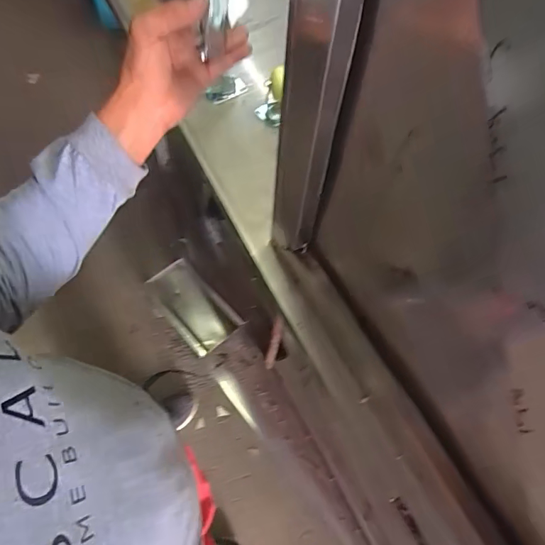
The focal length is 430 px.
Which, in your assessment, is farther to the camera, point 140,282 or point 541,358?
point 140,282

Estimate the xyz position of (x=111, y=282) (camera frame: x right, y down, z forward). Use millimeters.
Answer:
(-508, 32, 1343)

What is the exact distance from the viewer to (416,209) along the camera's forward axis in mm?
572

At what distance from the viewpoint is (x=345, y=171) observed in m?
0.551

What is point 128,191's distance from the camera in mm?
452

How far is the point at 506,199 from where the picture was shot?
558mm

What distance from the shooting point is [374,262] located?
629mm

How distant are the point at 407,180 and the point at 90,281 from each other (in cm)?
108.3

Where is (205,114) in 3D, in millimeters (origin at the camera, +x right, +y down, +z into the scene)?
(-146, -344, 930)

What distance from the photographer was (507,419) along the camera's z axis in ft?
1.872

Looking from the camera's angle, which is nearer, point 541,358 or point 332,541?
point 541,358

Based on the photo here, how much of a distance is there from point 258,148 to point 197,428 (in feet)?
2.978

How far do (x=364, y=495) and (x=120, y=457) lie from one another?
112.2 centimetres

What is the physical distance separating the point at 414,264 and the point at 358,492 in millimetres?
919

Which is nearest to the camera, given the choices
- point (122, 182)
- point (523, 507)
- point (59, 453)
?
point (59, 453)

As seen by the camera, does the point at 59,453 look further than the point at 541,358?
No

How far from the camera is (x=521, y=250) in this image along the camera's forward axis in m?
0.579

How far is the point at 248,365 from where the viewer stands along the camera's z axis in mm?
1430

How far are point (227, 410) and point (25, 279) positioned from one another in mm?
1056

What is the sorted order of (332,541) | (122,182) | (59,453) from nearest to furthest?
(59,453) < (122,182) < (332,541)

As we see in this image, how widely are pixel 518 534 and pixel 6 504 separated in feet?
1.847

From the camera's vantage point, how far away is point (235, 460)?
4.350 feet

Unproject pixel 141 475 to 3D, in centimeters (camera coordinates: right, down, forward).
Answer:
(-10.4, 16.2, 34.0)
